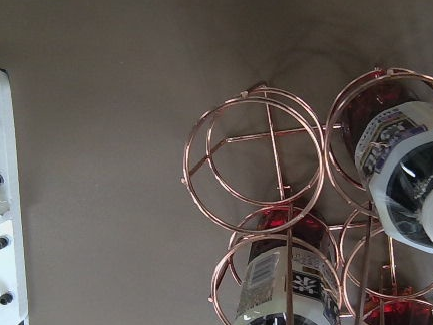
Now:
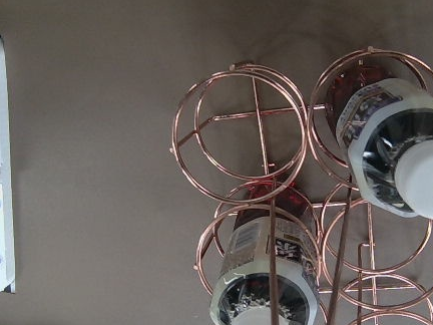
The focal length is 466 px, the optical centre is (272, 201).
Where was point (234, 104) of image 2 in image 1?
[245, 126]
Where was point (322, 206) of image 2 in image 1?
[340, 230]
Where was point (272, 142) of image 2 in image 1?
[286, 164]
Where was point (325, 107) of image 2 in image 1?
[341, 127]
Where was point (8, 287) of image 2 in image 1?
[21, 323]
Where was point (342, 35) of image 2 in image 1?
[355, 54]
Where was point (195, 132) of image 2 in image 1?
[208, 158]
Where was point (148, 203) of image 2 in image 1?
[161, 233]
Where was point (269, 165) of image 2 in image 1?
[284, 187]
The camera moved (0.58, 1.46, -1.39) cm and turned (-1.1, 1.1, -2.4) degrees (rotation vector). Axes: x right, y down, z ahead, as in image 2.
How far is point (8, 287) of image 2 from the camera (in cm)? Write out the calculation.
Same point in image 1: (21, 323)
Lens distortion: small
With the camera's turn undone = (21, 323) rotated by (1.1, -1.1, 2.4) degrees = (6, 304)
Disparity in y = 304 - 287 = 17 px
Pixels from centre = 304 - 201 = 103 px
Depth = (focal length × move down - pixels from centre × move ahead) / disparity = (466 × 1.46 - 103 × (-1.39)) / 17 = (680.36 - (-143.17)) / 17 = 823.53 / 17 = 48.4 cm
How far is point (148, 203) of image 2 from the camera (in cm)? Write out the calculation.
Same point in image 1: (161, 233)
Lens distortion: small
With the camera's turn undone = (161, 233) rotated by (1.1, -1.1, 2.4) degrees = (151, 219)
Disparity in y = 219 - 203 = 16 px
Pixels from centre = 219 - 201 = 18 px
Depth = (focal length × move down - pixels from centre × move ahead) / disparity = (466 × 1.46 - 18 × (-1.39)) / 16 = (680.36 - (-25.02)) / 16 = 705.38 / 16 = 44.1 cm
